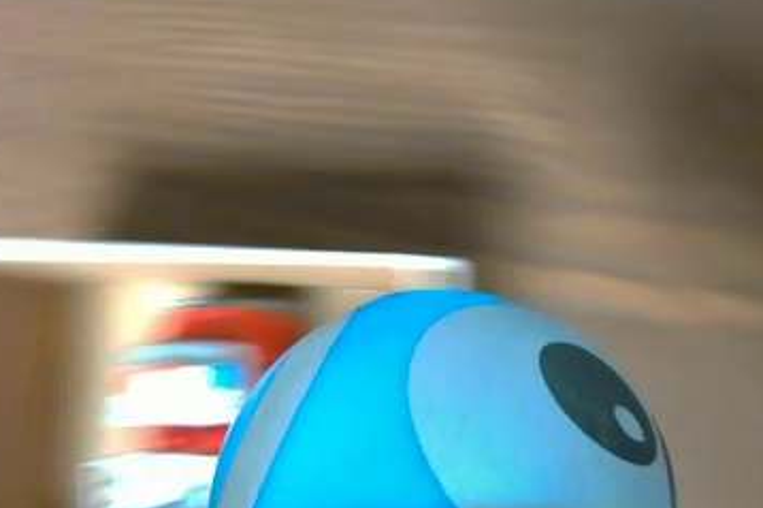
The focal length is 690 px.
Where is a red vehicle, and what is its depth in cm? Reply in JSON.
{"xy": [186, 374], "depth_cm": 24.1}
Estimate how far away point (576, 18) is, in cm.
30.4
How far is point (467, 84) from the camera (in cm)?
30.8
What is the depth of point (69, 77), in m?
0.327
